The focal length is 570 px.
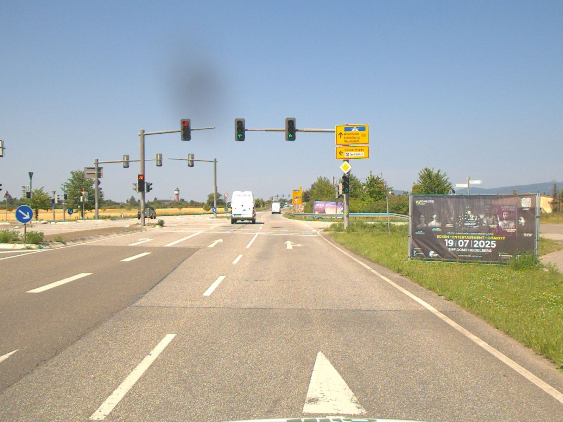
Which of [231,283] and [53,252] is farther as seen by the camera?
[53,252]

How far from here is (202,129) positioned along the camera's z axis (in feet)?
126

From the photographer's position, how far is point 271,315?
8187 millimetres

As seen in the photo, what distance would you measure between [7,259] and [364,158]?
23.7 meters

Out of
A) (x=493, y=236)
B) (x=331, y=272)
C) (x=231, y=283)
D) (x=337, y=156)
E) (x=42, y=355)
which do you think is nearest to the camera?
(x=42, y=355)

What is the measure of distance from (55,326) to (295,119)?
29.8 meters

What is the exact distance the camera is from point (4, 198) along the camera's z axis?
63.9m

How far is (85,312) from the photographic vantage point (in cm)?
831

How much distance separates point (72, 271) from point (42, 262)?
229cm

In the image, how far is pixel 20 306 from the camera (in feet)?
28.9

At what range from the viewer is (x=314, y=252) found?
2042 centimetres

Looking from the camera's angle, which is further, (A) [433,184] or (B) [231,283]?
(A) [433,184]

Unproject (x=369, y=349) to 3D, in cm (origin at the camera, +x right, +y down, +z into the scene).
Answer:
(99, 147, 632)

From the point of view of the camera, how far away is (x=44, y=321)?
304 inches

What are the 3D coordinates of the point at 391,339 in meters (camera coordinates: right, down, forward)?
(1.32, 1.46, 6.74)

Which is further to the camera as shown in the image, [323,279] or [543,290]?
[323,279]

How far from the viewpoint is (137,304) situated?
913cm

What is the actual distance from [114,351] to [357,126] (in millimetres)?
30653

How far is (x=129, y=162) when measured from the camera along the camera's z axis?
6413 centimetres

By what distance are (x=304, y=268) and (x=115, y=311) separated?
7005 millimetres

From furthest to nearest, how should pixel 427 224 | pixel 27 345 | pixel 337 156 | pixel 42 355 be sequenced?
pixel 337 156 > pixel 427 224 > pixel 27 345 > pixel 42 355

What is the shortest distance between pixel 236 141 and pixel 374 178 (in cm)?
4180

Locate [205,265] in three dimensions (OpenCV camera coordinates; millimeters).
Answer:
(-2038, 1393, 15331)
